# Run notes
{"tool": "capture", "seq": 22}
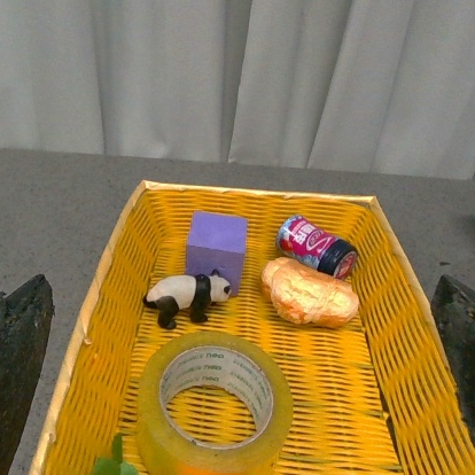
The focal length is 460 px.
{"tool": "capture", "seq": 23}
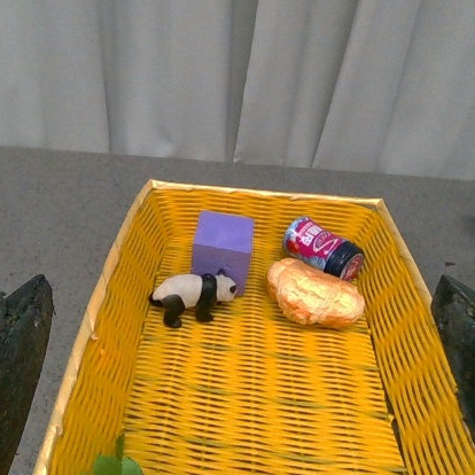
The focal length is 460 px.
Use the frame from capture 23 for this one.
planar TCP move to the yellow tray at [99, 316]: left: 88 millimetres, then down: 196 millimetres
